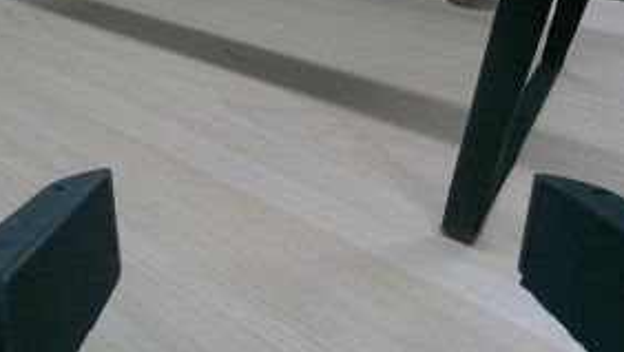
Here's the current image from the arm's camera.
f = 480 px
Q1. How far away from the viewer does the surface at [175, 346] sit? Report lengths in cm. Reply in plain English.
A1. Measured from the camera, the surface at [175, 346] is 8.7 centimeters away.

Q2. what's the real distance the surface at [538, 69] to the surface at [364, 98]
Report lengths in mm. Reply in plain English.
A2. The surface at [538, 69] and the surface at [364, 98] are 70 millimeters apart.

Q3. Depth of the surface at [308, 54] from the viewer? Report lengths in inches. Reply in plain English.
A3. The surface at [308, 54] is at a depth of 7.9 inches.

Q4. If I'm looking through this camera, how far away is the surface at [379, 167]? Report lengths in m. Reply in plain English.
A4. The distance from the camera to the surface at [379, 167] is 0.135 meters.

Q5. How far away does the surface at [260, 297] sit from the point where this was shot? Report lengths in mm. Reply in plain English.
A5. The camera is separated from the surface at [260, 297] by 96 millimeters.

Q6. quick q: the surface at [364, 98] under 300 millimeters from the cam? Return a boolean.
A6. True

